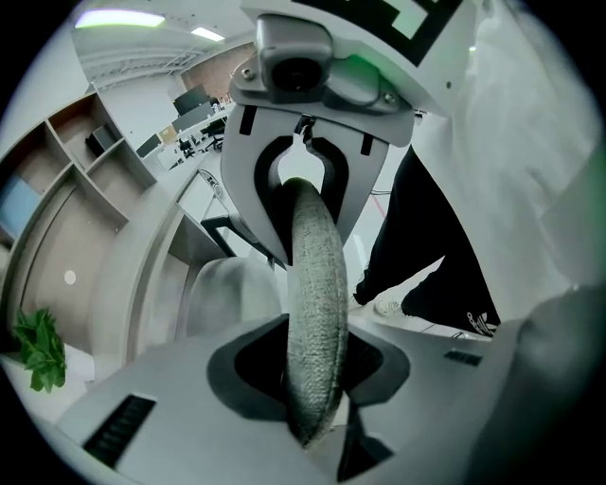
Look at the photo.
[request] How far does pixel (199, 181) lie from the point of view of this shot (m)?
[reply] 0.493 m
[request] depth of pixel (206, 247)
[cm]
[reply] 59.0 cm
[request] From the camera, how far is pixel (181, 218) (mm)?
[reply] 397 mm
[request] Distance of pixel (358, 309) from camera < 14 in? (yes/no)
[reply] no
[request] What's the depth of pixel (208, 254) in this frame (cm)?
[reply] 62.9 cm
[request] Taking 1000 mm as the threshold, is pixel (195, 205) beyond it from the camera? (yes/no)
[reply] no
